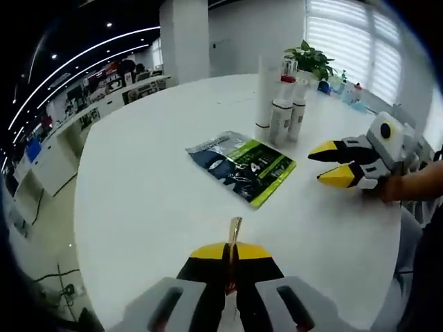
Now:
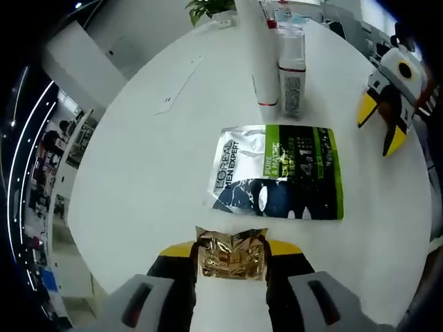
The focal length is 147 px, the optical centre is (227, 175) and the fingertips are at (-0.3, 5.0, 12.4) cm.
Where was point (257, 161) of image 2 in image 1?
[230, 149]
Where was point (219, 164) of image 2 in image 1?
[212, 141]
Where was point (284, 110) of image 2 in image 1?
[269, 135]
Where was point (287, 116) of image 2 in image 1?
[270, 141]
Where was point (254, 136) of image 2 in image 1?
[240, 141]
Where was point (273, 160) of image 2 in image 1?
[239, 153]
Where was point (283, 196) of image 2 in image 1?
[226, 170]
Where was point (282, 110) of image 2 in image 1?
[268, 135]
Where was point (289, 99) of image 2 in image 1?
[273, 127]
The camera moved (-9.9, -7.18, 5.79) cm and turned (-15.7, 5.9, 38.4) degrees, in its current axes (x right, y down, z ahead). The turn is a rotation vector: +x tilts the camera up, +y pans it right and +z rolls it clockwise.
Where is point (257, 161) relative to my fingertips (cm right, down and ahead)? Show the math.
In image 1: (230, 149)
Lens distortion: small
Corrected for the turn = (230, 149) rotated by (15.7, -5.9, -38.4) degrees = (183, 116)
Shift in x = 183 - 257 = -74 px
Pixels from centre = 183 - 227 = -44 px
Depth = (focal length × move right - pixels from centre × move ahead) / shift = (147 × (-9.9) - (-44) × 5.79) / (-74) = (-1455.3 - (-254.76)) / (-74) = -1200.54 / (-74) = 16.2 cm
Right of the camera = (x - centre x) × depth / focal length = (257 - 227) × 16.2 / 147 = 3.3 cm
Down from the camera = (y - centre y) × depth / focal length = (161 - 175) × 16.2 / 147 = -1.5 cm
Offset = (right, down, depth) - fingertips = (3.3, -1.5, 16.2) - (-0.3, 5.0, 12.4) = (3.6, -6.5, 3.8) cm
Between the fingers? no
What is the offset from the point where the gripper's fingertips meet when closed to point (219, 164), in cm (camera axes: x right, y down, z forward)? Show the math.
In image 1: (212, 141)
Lens distortion: small
Corrected for the turn = (212, 141) rotated by (15.7, -5.9, -38.4) degrees = (161, 121)
Shift in x = 161 - 219 = -58 px
Pixels from centre = 161 - 227 = -66 px
Depth = (focal length × move right - pixels from centre × move ahead) / shift = (147 × (-9.9) - (-66) × 5.79) / (-58) = (-1455.3 - (-382.14)) / (-58) = -1073.16 / (-58) = 18.5 cm
Right of the camera = (x - centre x) × depth / focal length = (219 - 227) × 18.5 / 147 = -1.0 cm
Down from the camera = (y - centre y) × depth / focal length = (164 - 175) × 18.5 / 147 = -1.4 cm
Offset = (right, down, depth) - fingertips = (-1.0, -1.4, 18.5) - (-0.3, 5.0, 12.4) = (-0.7, -6.4, 6.1) cm
Between the fingers? no
